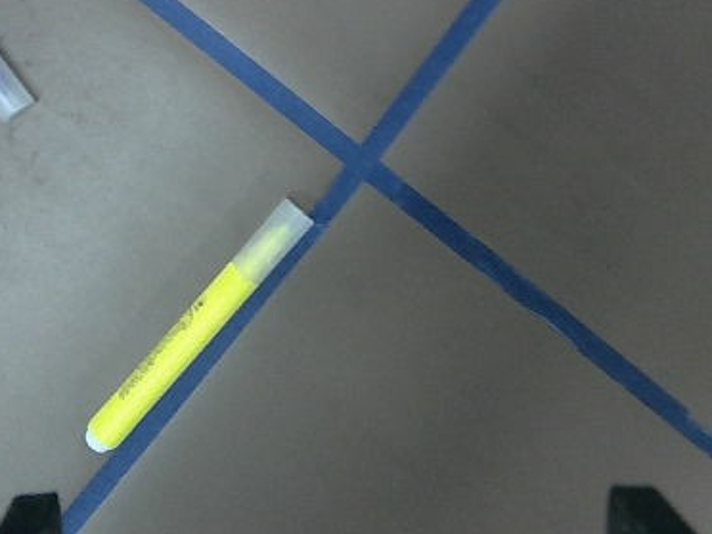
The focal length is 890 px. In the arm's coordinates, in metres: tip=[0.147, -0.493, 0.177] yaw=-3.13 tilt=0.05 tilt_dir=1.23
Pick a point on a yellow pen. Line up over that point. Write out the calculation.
Yellow pen: pixel (286, 224)
Spot straight below the gripper: (301, 267)
Error right in the image ≈ -0.006 m
Error up in the image ≈ 0.016 m
Image right, in the arm's axes = (cos(yaw), sin(yaw)) = (cos(-3.13), sin(-3.13)) = (-1.000, -0.012)
Image up, in the arm's axes = (-sin(yaw), cos(yaw)) = (0.012, -1.000)
Move = error right × image right + error up × image up = -0.006 × (-1.000, -0.012) + 0.016 × (0.012, -1.000) = (0.006, -0.016) m
Goal = tip + move = (0.147, -0.493) + (0.006, -0.016) = (0.153, -0.509) m
Distance to move = √(0.006² + (-0.016)²) = 0.017 m
Already lined up (within 0.02 m)? 0.017 < 0.02, so yes
